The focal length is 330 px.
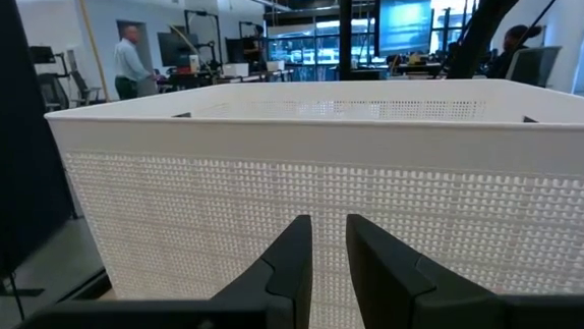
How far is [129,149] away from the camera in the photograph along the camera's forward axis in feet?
0.727

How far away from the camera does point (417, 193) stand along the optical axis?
17.1cm

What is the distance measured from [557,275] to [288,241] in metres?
0.163

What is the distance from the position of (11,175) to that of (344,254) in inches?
83.33

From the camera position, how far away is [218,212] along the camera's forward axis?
0.711 feet

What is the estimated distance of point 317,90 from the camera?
462 millimetres

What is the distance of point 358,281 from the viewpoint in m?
0.091

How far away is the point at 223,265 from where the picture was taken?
23.3 centimetres

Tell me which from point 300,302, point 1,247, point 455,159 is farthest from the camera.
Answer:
point 1,247

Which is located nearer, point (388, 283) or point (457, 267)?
point (388, 283)

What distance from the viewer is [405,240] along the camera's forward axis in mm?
183

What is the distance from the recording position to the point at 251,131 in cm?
18.7

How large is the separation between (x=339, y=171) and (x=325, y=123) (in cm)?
2.8

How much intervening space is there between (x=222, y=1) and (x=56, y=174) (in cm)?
385.6

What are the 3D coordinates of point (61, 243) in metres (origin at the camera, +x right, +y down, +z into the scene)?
(-1.458, 0.503, 2.075)

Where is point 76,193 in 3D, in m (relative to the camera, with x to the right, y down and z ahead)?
(-0.169, 0.022, 0.258)

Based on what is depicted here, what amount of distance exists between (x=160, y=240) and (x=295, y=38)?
5156 mm

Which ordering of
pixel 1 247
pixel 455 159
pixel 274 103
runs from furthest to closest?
pixel 1 247, pixel 274 103, pixel 455 159

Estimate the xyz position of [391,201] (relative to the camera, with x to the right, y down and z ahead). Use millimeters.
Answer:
(54, 20, 177)

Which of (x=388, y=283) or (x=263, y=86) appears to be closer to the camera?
(x=388, y=283)

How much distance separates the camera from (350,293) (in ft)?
0.679

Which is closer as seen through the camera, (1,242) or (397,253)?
(397,253)

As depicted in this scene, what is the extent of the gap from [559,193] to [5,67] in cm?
226.3
